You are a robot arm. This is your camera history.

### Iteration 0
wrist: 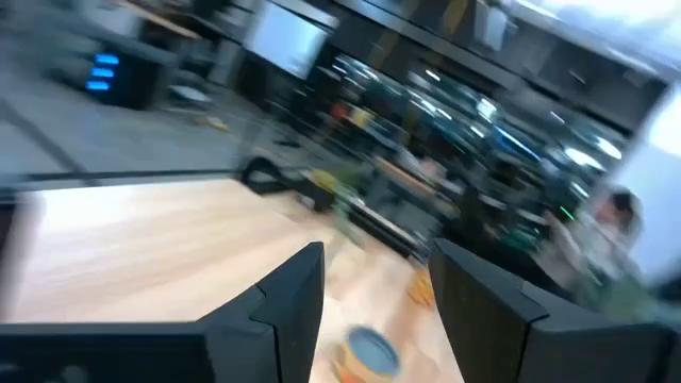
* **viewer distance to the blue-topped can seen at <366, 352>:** 14 inches
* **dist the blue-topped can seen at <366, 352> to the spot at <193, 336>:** 14 inches
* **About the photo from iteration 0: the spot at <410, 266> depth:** 29 inches
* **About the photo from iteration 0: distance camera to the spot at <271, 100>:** 174 inches

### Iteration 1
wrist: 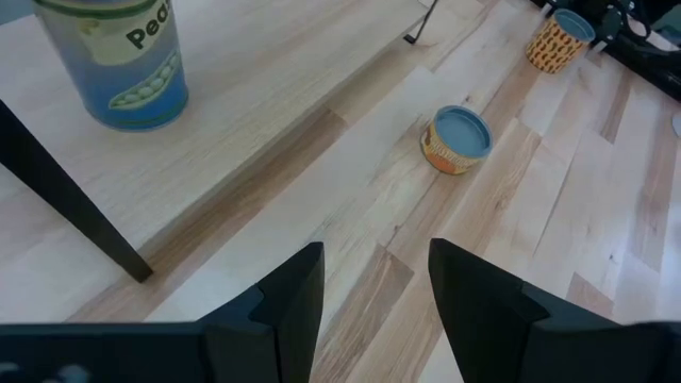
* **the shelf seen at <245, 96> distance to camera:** 11 inches
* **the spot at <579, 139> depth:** 18 inches
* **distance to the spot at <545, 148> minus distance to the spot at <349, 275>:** 6 inches
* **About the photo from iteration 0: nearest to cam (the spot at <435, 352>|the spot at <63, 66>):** the spot at <435, 352>

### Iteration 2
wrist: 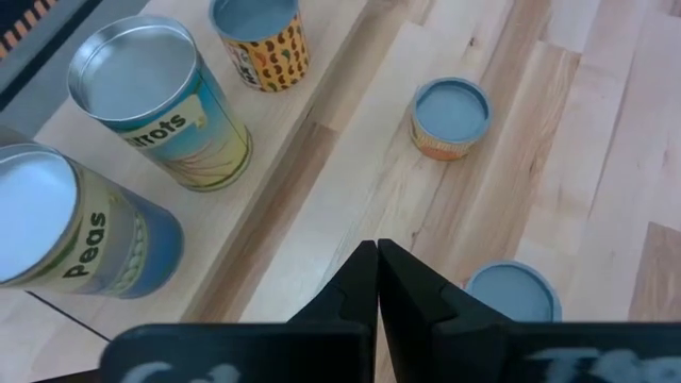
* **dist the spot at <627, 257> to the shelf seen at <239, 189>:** 12 inches

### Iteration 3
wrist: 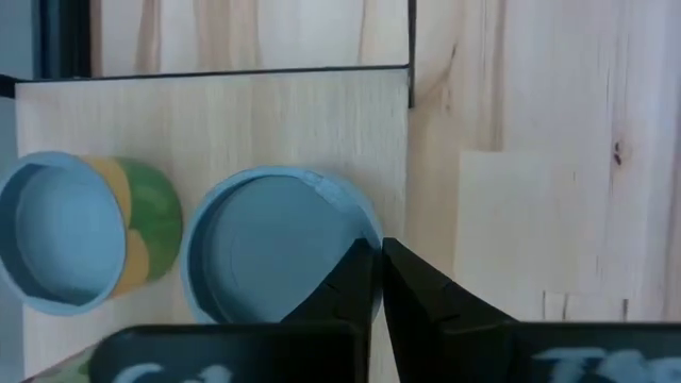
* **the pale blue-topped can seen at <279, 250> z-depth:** 5 inches
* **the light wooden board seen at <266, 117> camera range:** 6 inches
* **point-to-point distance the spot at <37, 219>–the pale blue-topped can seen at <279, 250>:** 4 inches
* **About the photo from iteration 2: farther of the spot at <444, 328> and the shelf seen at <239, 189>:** the shelf seen at <239, 189>
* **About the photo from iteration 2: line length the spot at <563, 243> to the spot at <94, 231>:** 13 inches
